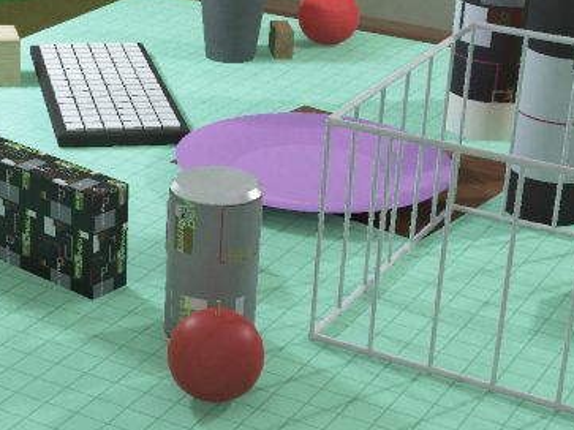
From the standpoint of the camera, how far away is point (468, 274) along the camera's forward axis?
1231 mm

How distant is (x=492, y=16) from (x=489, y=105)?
0.293 ft

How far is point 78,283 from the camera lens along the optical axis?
45.02 inches

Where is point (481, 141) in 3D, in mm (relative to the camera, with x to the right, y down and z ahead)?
(193, -73, 1526)

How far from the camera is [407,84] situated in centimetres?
116.6

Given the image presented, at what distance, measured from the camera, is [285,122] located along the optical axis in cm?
149.9

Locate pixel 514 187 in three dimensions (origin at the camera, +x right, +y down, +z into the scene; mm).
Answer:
(198, -24, 1343)

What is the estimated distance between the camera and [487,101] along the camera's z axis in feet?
4.959

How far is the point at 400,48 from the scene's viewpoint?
181.2cm

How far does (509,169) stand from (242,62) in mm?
491

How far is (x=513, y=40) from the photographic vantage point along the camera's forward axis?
1.487m

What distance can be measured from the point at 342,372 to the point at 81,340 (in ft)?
0.618

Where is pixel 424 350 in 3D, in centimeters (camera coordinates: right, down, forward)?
(9.9, 9.8, 110.4)

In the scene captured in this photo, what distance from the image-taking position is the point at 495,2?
1.474 m

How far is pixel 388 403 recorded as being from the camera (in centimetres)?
102.8
